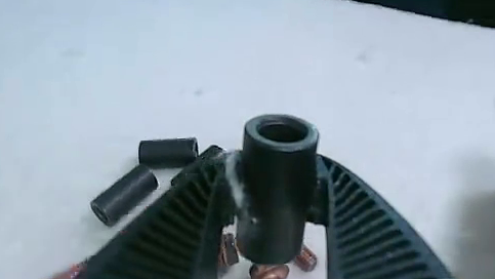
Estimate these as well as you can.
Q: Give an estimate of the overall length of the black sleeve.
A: 42 mm
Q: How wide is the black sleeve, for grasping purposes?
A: 19 mm
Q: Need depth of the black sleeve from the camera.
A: 116 mm
